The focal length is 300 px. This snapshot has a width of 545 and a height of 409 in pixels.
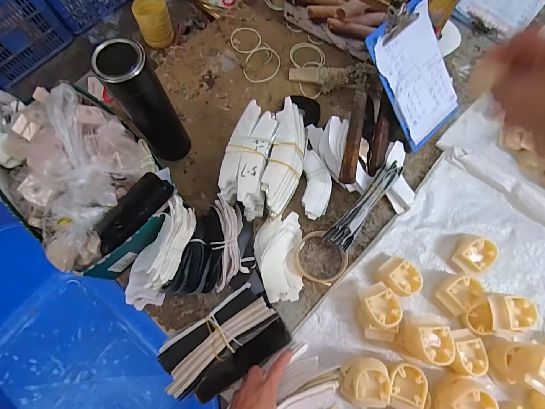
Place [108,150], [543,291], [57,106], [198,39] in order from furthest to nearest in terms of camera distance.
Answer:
[198,39]
[543,291]
[108,150]
[57,106]

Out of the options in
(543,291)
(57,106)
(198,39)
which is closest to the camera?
(57,106)

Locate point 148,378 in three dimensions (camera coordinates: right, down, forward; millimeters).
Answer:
(-284, 398, 690)

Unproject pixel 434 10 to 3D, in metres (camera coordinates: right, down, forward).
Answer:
(0.282, -0.336, 0.523)

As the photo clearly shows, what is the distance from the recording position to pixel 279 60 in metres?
0.625

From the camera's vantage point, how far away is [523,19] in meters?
0.648

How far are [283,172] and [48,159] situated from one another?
0.321 meters

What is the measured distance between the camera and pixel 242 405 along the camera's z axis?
1.207 feet

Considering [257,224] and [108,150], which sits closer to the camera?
[108,150]

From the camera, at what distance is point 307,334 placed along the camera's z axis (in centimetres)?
47.6

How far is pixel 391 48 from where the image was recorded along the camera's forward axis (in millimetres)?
493

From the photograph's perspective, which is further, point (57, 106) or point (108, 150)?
point (108, 150)

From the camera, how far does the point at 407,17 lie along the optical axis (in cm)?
48.7

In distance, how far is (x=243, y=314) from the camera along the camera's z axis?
44.8cm

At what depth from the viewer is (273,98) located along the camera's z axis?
1.969 ft

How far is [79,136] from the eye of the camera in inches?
16.25

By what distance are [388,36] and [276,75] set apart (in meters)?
0.220

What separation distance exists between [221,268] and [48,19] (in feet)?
5.435

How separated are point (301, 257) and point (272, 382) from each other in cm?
19.5

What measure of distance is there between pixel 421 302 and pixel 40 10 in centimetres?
187.0

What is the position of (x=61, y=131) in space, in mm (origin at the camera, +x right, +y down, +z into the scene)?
(-275, -95, 392)

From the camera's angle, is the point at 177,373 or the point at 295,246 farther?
the point at 295,246

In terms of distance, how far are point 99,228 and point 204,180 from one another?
203mm
